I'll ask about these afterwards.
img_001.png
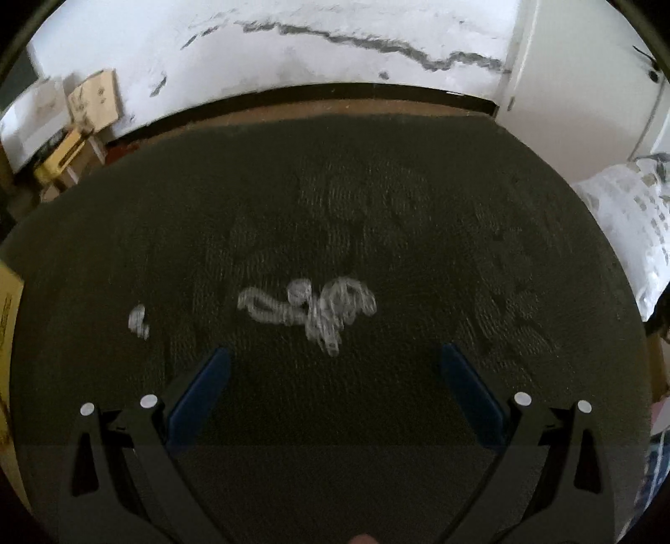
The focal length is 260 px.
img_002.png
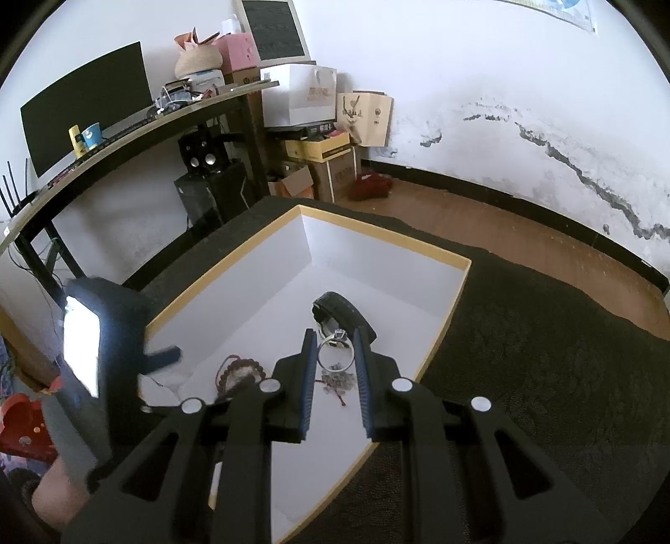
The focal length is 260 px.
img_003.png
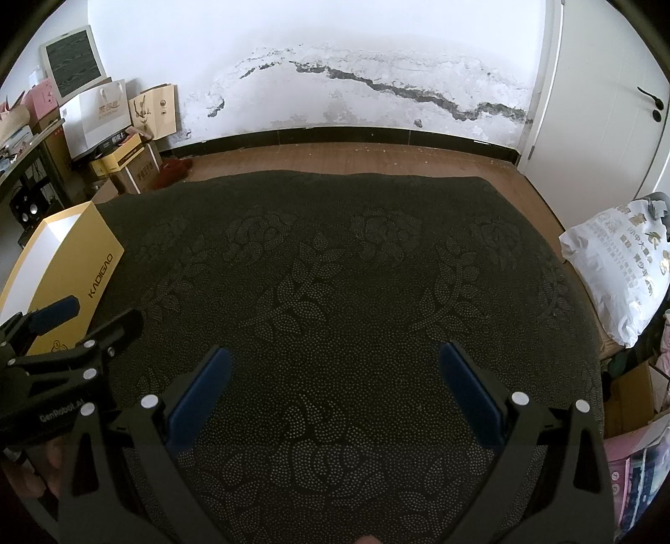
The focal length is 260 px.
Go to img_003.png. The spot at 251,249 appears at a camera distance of 29.8 centimetres.
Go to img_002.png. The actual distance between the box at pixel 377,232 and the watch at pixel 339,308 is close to 9.7 centimetres.
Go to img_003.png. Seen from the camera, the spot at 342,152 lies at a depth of 133.1 centimetres.
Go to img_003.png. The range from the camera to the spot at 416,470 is 15.3 centimetres.
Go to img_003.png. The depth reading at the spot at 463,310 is 24.1 centimetres.
